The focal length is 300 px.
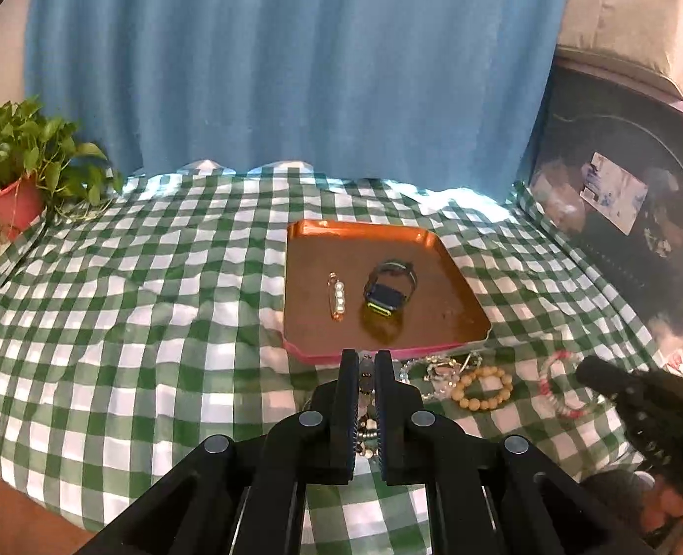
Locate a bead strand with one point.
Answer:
(367,419)

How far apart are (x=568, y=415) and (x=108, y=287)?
2.052ft

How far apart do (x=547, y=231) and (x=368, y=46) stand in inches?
21.97

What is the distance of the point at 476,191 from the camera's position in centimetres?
67.0

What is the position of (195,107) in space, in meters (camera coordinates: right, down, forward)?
(-0.317, -0.358, 0.518)

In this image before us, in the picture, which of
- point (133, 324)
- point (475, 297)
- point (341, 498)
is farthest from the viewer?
point (475, 297)

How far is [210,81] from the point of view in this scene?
0.481 metres

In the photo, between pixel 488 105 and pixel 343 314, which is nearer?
pixel 343 314

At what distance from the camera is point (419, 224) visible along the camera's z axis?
22.02 inches

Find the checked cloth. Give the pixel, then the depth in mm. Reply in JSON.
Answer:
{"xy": [140, 291], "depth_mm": 337}

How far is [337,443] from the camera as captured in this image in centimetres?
6.6

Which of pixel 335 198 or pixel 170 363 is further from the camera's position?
pixel 335 198

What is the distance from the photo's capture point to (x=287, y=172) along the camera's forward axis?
2.098ft

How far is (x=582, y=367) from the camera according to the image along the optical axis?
0.166 meters

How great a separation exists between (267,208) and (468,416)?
1.504 ft

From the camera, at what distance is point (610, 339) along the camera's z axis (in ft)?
1.180

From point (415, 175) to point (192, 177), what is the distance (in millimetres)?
492

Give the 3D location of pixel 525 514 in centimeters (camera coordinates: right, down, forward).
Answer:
(3.3, 4.5, 3.6)

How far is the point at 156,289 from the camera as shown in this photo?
1.158 feet
